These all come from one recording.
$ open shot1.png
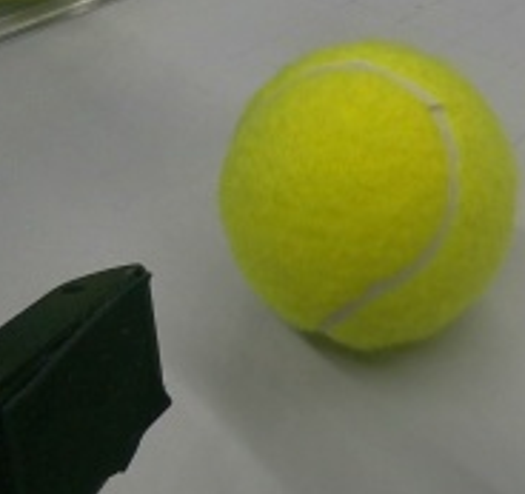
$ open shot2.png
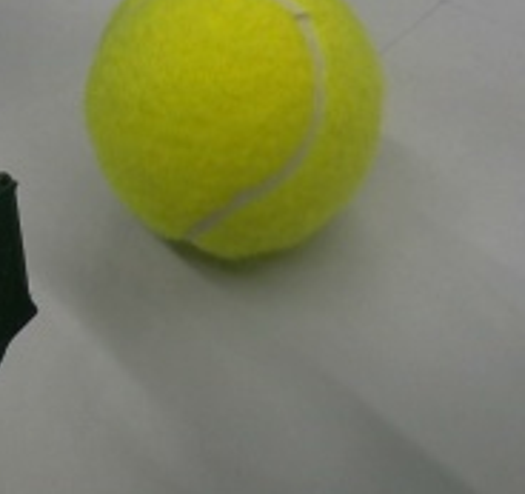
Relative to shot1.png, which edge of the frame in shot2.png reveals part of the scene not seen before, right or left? right
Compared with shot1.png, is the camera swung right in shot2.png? yes
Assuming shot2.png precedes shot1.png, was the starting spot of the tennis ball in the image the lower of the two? no
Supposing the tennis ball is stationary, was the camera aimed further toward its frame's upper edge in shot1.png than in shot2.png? yes
